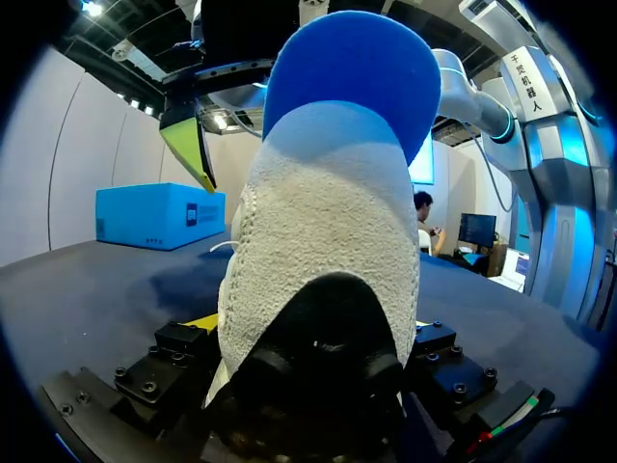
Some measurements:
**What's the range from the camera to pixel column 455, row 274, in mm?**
315 mm

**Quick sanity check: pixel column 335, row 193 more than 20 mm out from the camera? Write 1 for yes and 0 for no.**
1

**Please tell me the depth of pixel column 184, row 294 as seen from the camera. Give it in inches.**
7.4 in

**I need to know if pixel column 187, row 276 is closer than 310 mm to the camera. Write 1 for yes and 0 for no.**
1

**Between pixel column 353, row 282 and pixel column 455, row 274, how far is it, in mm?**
387 mm

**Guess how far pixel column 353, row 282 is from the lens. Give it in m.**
0.053 m

